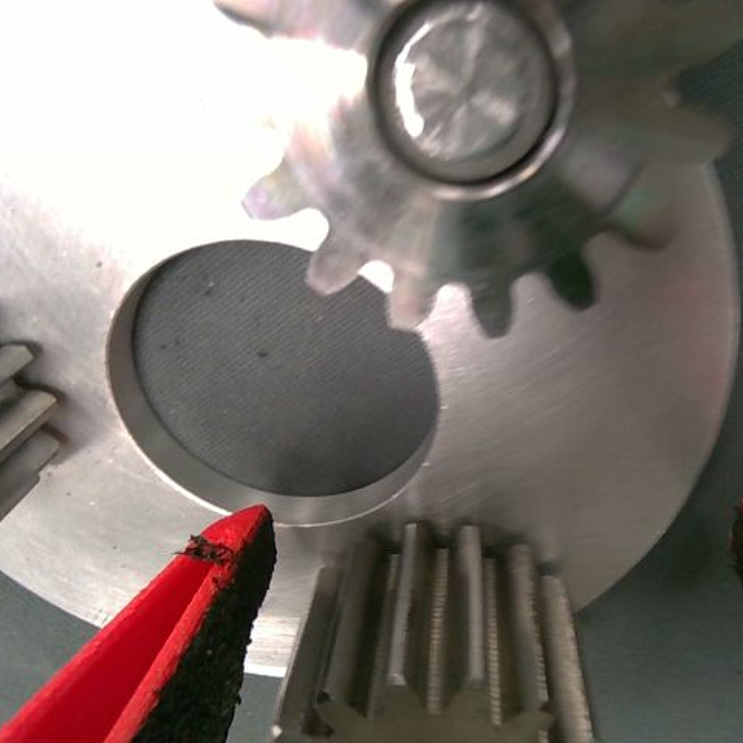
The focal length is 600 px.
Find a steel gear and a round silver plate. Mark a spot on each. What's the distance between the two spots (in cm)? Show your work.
Steel gear: pixel (432, 643), depth ≈ 8.4 cm
Round silver plate: pixel (109, 143), depth ≈ 7.2 cm
Gap across the image ≈ 7.7 cm
Depth gap = 8.4 − 7.2 = 1.2 cm
Total distance = √(gap across the image² + depth gap²) = √(7.7² + 1.2²) = 7.8 cm
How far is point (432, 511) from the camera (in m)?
0.10
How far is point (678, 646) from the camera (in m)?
0.12
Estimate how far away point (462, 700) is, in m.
0.08
